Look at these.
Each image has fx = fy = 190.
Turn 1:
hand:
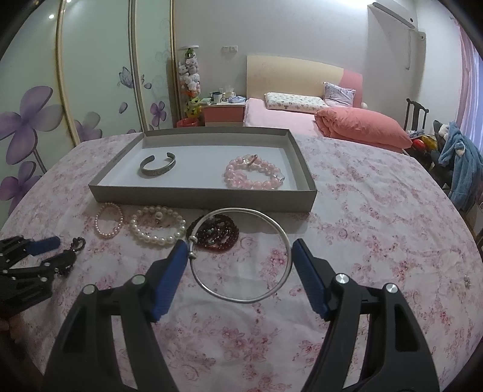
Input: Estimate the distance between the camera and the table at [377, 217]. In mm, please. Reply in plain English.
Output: It's 212 millimetres away.
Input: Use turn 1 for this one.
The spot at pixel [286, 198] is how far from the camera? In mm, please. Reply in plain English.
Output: About 208 millimetres from the camera.
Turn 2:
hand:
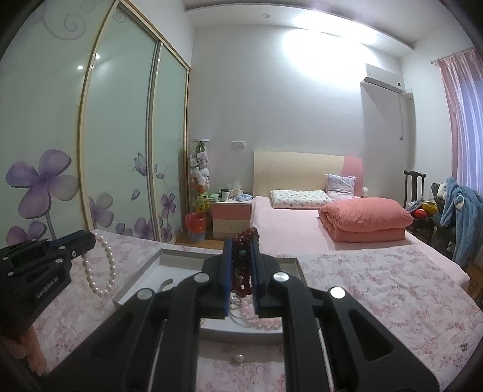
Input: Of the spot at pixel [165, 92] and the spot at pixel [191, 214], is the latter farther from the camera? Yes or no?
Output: yes
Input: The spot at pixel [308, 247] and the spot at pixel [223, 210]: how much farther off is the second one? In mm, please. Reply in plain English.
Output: 1001 millimetres, approximately.
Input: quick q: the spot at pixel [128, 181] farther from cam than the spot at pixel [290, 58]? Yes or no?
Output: no
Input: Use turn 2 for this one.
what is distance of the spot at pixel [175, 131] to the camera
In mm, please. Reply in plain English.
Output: 2001 millimetres from the camera.
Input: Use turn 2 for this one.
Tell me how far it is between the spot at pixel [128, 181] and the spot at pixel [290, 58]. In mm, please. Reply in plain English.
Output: Estimated: 2462 millimetres.
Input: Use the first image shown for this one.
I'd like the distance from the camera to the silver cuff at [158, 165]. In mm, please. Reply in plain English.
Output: I'd say 310 millimetres.
